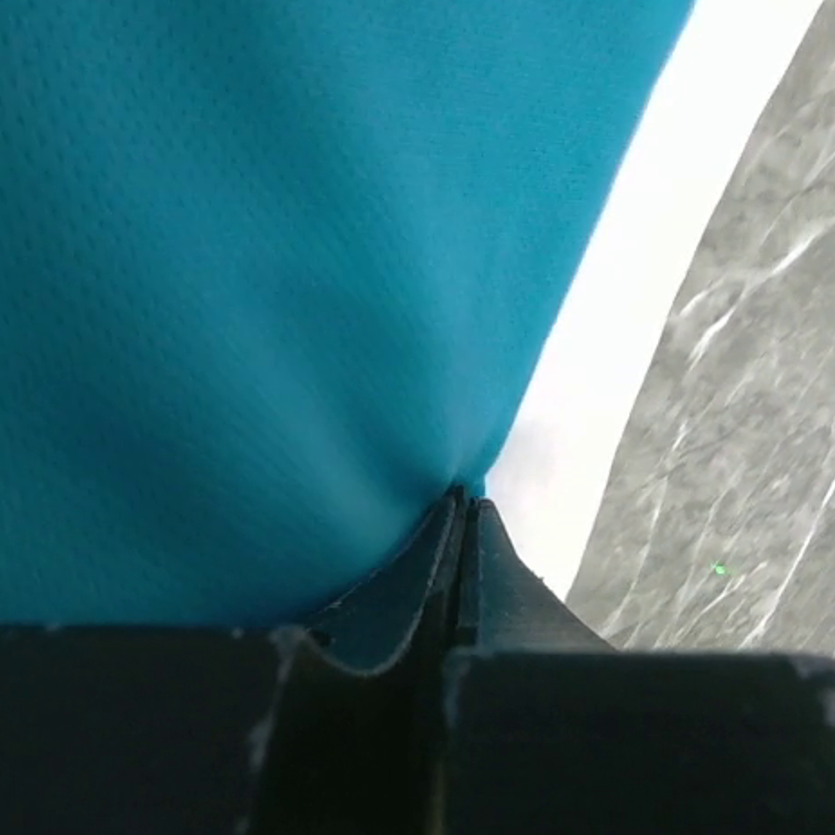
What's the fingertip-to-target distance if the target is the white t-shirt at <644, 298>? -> 0.064 meters
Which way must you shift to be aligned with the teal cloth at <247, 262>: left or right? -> left
